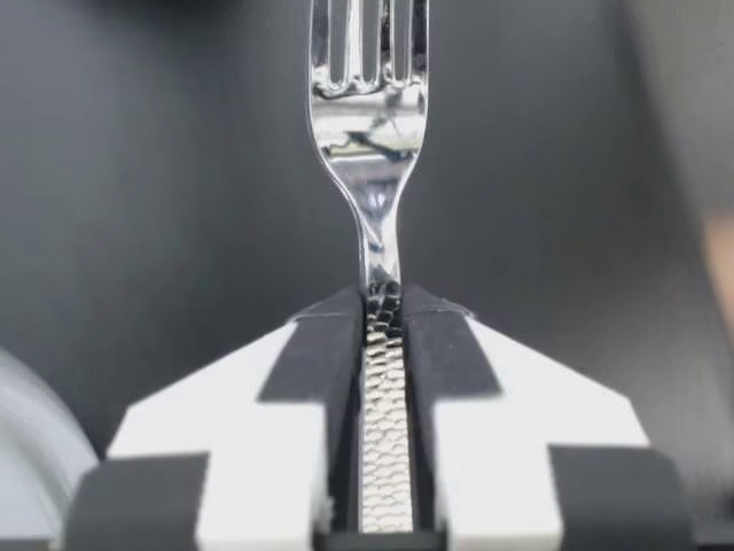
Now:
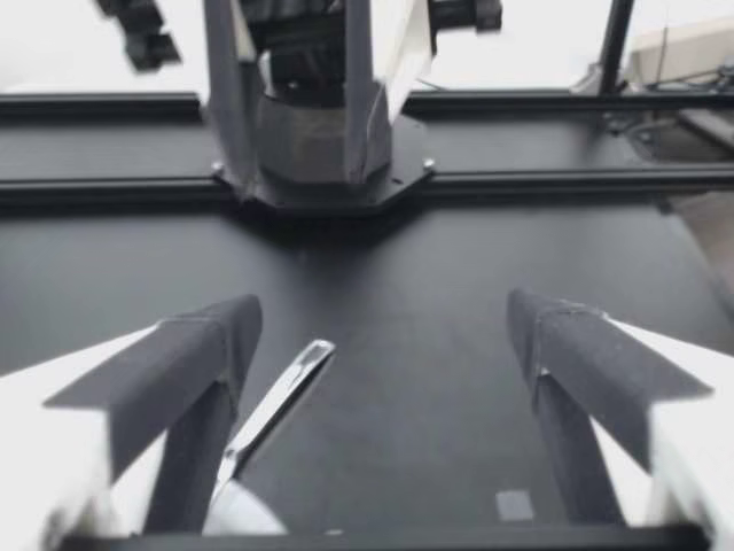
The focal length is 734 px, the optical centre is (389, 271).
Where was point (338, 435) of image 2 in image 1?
[161, 311]
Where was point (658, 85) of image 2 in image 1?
out of view
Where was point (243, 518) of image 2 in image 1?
[47, 422]
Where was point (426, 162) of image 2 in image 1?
out of view
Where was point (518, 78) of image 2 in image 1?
out of view
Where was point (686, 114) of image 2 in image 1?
out of view
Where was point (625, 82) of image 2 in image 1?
out of view
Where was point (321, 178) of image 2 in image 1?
out of view
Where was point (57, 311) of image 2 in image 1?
out of view
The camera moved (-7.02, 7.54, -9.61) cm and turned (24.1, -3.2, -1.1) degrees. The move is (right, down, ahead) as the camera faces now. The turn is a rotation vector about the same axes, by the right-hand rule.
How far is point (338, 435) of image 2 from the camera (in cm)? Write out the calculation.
In image 1: (161, 311)
Lens distortion: small
Corrected for the turn = (161, 311) rotated by (-24.1, 3.2, 1.1) degrees = (177, 640)
Parallax in y = 640 − 435 = 205 px
Pixels from centre = 640 − 271 = 369 px
Depth = (focal length × move down − pixels from centre × move ahead) / parallax = (734 × 7.54 − 369 × (-9.61)) / 205 = (5534.36 − (-3546.09)) / 205 = 9080.45 / 205 = 44.3 cm
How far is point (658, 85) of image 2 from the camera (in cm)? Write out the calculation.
In image 1: out of view, so can't triangulate
Depth ≈ 81.8 cm
